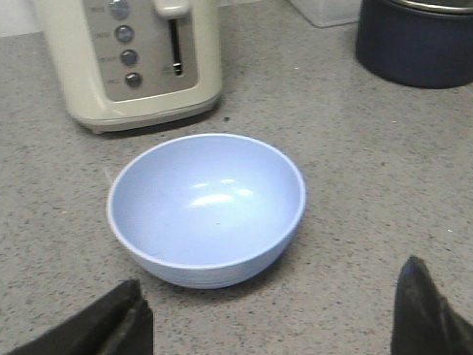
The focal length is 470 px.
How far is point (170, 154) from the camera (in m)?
0.367
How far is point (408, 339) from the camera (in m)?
0.105
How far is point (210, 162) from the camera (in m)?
0.381
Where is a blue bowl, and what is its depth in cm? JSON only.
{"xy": [205, 209], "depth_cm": 38.0}
